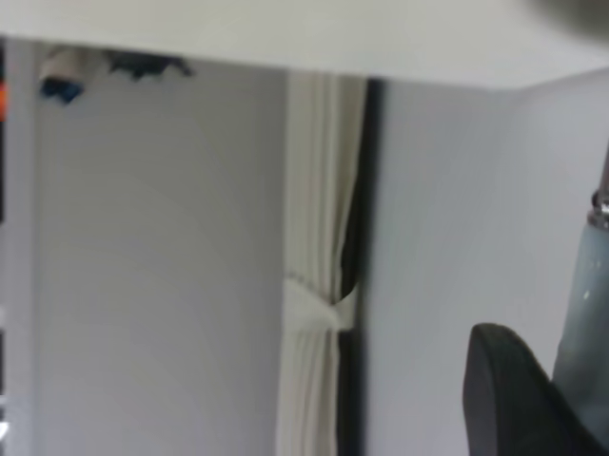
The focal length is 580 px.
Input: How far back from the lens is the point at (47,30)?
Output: approximately 51.7 centimetres
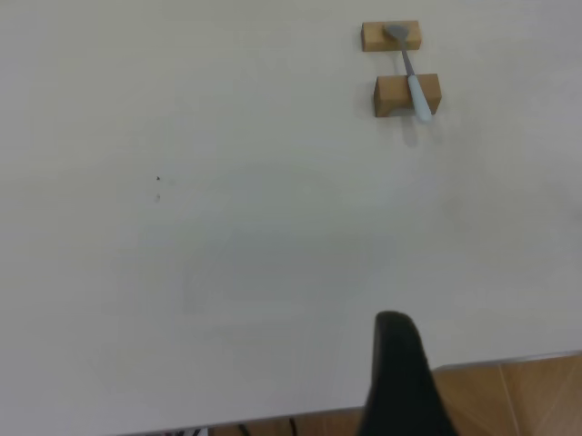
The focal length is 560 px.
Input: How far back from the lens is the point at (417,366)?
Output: approximately 10.0 centimetres
